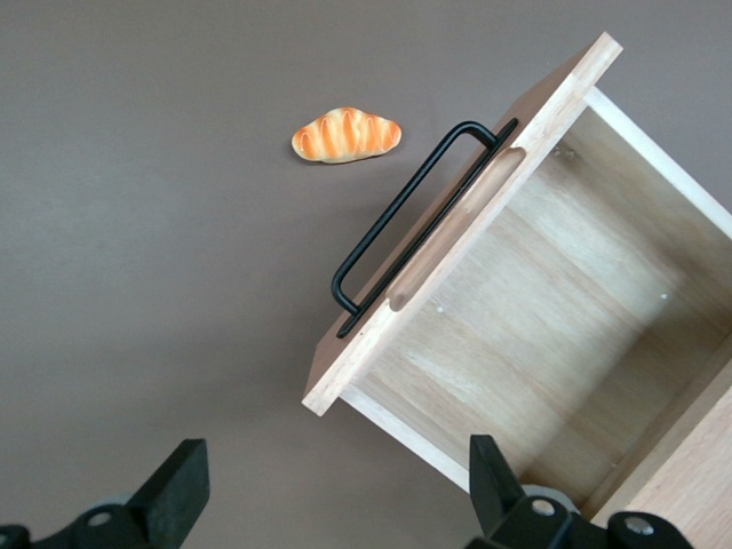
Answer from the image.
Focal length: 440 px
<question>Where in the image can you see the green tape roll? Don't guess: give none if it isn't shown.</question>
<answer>none</answer>
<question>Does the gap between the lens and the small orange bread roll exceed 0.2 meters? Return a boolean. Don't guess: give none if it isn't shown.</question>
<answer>True</answer>
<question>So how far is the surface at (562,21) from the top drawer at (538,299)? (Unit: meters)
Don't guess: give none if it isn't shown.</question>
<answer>I get 0.403 meters.</answer>
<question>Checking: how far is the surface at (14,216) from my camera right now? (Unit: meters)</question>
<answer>Close to 0.557 meters.</answer>
